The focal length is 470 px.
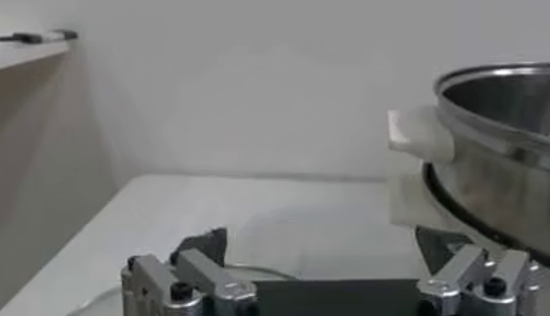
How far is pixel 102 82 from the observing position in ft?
2.391

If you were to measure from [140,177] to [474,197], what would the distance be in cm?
55.7

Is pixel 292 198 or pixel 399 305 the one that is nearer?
pixel 399 305

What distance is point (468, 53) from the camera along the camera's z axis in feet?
2.087

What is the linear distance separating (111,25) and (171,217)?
0.300 m

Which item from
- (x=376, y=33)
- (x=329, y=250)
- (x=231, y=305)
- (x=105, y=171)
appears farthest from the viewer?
(x=105, y=171)

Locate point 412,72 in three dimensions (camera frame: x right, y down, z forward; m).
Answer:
(0.197, -0.122, 0.657)

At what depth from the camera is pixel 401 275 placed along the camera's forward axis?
503 millimetres

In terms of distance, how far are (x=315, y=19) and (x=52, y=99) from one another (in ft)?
1.408

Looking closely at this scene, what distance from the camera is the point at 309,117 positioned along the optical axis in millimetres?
705

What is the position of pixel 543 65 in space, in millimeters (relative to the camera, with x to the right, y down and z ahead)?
(260, -89, 437)

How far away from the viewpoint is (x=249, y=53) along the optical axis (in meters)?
0.681

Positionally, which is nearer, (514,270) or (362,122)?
(514,270)

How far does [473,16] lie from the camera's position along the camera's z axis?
2.022 feet

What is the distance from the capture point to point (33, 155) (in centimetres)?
79.0

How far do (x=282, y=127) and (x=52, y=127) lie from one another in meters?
0.370

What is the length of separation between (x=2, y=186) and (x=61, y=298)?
1.409ft

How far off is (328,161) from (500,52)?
292 millimetres

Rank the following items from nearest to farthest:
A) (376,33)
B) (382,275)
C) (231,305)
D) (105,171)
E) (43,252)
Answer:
(231,305)
(382,275)
(376,33)
(105,171)
(43,252)

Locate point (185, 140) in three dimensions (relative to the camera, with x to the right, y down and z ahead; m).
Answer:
(-0.138, -0.029, 0.745)

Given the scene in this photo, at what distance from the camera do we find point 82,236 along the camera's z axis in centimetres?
58.8

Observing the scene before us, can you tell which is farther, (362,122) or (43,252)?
(43,252)

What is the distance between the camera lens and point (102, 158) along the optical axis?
77.7 cm
